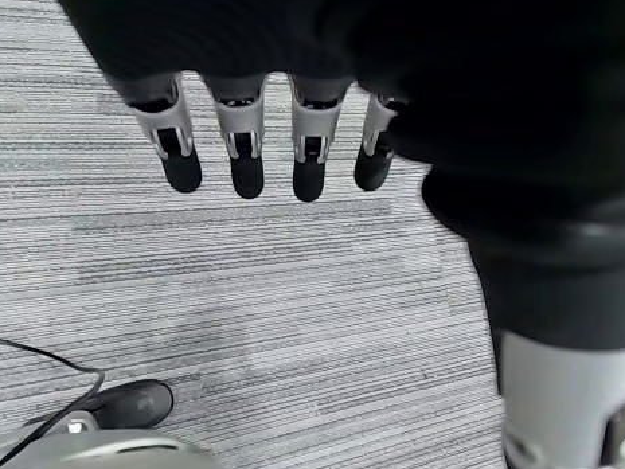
Checking: how far is the spot at pixel (315, 296) from my camera right now, in centimetres? Answer: Approx. 69.0 cm.
What depth would a depth sensor at the camera report for the spot at pixel (426, 425), in centimetres? Answer: Approx. 70.1 cm.
How far away does the spot at pixel (446, 238) sit from the point where this was shot, in centimetres? Answer: Approx. 82.4 cm.
Which one is more in the foreground, the spot at pixel (114, 144) or the spot at pixel (71, 324)? Answer: The spot at pixel (71, 324).
Tell me the distance from the viewpoint to the spot at pixel (403, 242). Answer in centimetres. Answer: Approx. 78.4 cm.
Find the depth of the spot at pixel (335, 446). Answer in centimetres. Answer: Approx. 63.4 cm.
how far is the spot at pixel (403, 242) from the spot at pixel (426, 425) in real life
Answer in centimetres. Answer: Approx. 32.9 cm.
